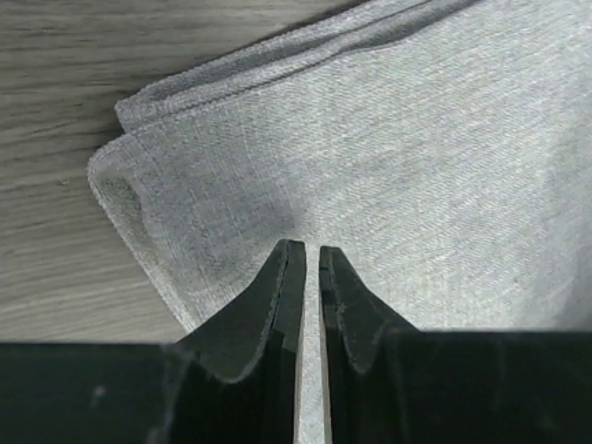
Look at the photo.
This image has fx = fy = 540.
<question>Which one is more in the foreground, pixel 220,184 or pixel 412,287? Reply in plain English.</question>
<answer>Going with pixel 220,184.</answer>
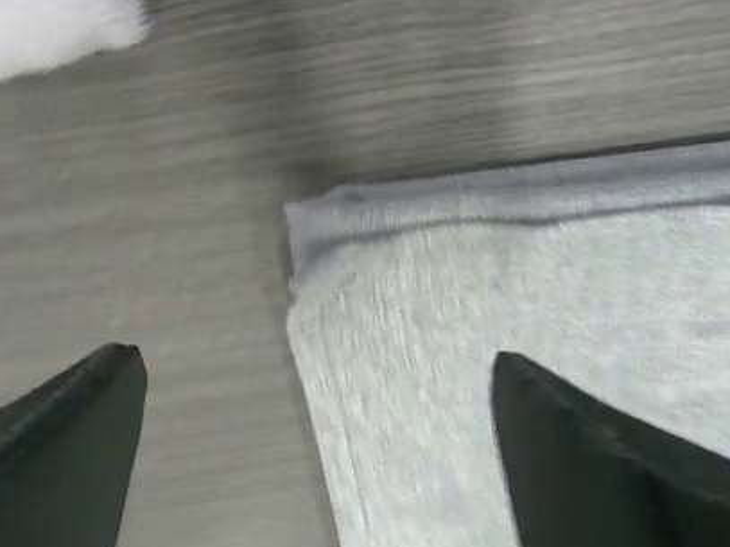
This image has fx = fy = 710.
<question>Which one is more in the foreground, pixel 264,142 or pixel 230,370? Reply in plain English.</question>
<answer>Going with pixel 264,142.</answer>
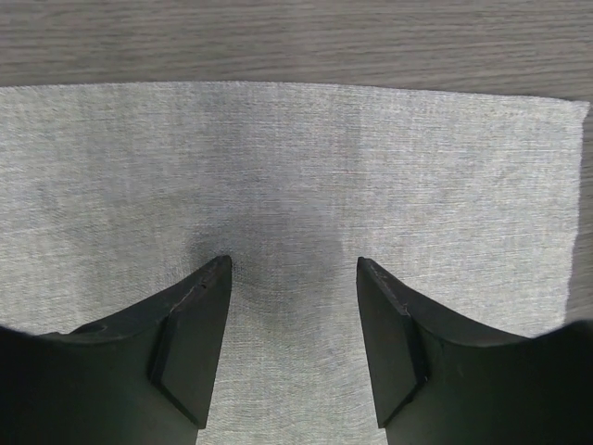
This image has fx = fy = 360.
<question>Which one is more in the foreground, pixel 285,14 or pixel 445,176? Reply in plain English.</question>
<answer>Going with pixel 285,14.</answer>
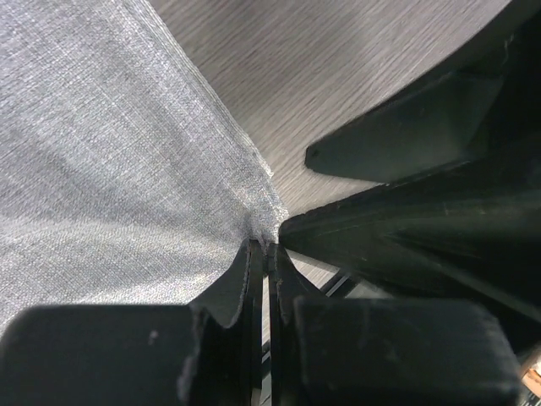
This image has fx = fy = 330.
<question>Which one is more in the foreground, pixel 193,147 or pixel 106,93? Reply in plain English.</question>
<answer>Going with pixel 106,93.</answer>
